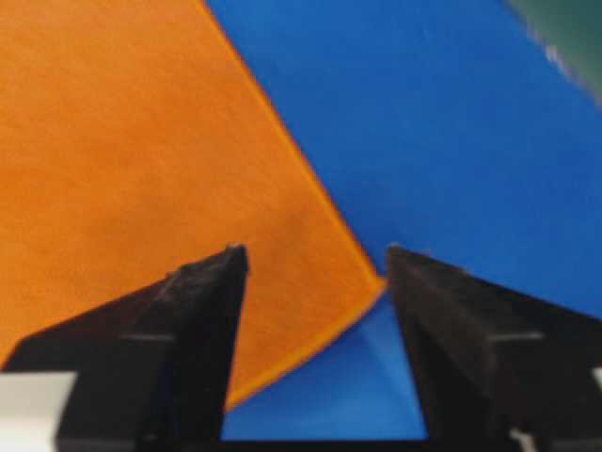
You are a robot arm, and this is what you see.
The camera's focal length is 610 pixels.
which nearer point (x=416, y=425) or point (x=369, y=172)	Point (x=416, y=425)
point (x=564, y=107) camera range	0.315 m
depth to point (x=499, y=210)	0.296 m
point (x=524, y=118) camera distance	0.315 m
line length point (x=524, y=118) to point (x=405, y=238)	0.092 m
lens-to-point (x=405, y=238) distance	0.294 m
